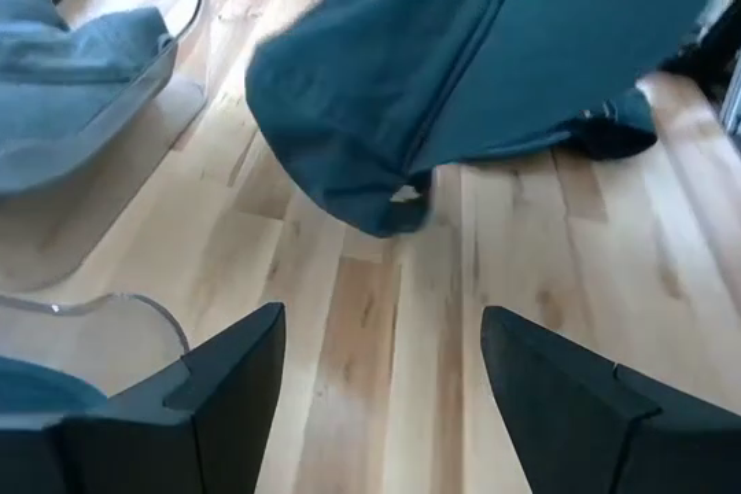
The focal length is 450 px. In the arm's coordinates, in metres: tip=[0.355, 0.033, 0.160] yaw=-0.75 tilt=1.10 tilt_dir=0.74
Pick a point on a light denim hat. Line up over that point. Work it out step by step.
Light denim hat: at (39, 87)
Where the gripper would land: (323, 493)
Error right in the picture ≈ -0.181 m
Error up in the picture ≈ 0.177 m
Picture right, in the arm's axes = (cos(yaw), sin(yaw)) = (cos(-0.75), sin(-0.75)) = (0.732, -0.682)
Picture up, in the arm's axes = (-sin(yaw), cos(yaw)) = (0.682, 0.732)
Move = error right * picture right + error up * picture up = -0.181 * (0.732, -0.682) + 0.177 * (0.682, 0.732) = (-0.012, 0.253) m
Target = tip + move = (0.355, 0.033) + (-0.012, 0.253) = (0.343, 0.286) m
Distance to move = sqrt((-0.012)^2 + 0.253^2) = 0.253 m
Lined up already (within 0.02 m)? 0.253 >= 0.02, so no
